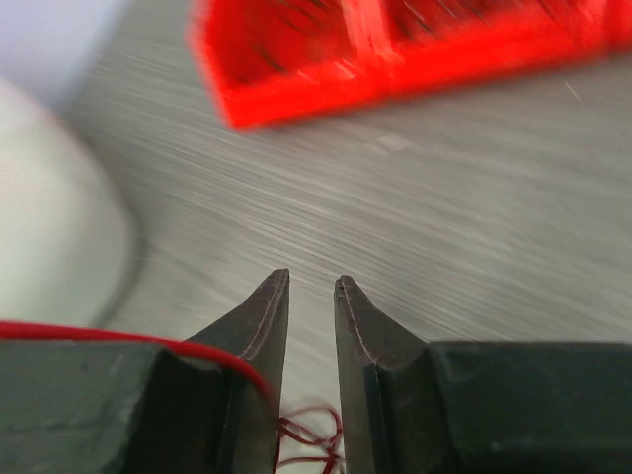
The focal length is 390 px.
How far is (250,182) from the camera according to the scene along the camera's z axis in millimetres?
311

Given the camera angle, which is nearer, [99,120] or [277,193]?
[277,193]

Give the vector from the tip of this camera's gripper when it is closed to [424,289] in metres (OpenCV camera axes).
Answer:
(0.066, 0.014, 0.081)

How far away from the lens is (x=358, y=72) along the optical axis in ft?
0.797

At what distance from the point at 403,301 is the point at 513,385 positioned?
0.673 feet

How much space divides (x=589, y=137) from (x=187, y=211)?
0.291 meters

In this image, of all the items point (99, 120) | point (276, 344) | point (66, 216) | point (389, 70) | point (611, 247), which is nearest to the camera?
point (276, 344)

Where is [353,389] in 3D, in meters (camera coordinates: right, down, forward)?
(0.007, 0.030, 0.075)

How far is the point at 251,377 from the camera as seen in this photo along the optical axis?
67mm

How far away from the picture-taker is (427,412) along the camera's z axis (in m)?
0.039

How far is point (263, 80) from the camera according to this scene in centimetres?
31.2

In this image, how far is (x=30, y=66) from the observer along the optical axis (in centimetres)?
47.0

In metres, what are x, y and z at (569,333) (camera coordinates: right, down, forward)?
(0.128, 0.049, 0.194)

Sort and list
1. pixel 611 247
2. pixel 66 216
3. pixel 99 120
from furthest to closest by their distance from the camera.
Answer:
pixel 99 120
pixel 66 216
pixel 611 247

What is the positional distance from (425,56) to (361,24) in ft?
0.137

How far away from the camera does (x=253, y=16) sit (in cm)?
30.7

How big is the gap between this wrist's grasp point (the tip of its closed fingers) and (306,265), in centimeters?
11.8

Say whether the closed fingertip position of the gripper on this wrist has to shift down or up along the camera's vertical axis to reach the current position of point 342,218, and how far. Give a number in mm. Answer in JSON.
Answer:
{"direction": "up", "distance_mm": 30}

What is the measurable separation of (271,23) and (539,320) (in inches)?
11.67

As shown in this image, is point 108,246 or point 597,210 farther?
point 108,246

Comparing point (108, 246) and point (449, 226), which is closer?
point (449, 226)

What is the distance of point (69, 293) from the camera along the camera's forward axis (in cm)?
27.8

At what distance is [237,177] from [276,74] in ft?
0.301

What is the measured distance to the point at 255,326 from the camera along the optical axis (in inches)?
3.61

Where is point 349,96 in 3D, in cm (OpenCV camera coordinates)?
(2.1, -9.3, 25.6)

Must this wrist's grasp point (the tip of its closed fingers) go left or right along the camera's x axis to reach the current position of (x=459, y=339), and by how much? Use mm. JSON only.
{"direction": "right", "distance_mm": 82}

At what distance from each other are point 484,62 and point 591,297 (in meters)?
0.141
